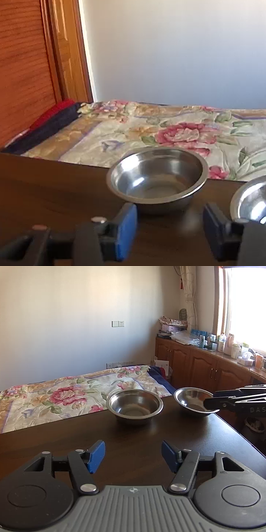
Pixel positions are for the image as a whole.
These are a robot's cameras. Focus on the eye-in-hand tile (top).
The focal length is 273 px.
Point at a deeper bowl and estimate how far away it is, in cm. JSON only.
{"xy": [158, 179], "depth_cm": 38.3}
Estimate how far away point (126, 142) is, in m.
1.122
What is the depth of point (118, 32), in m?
2.112
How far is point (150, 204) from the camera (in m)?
0.290
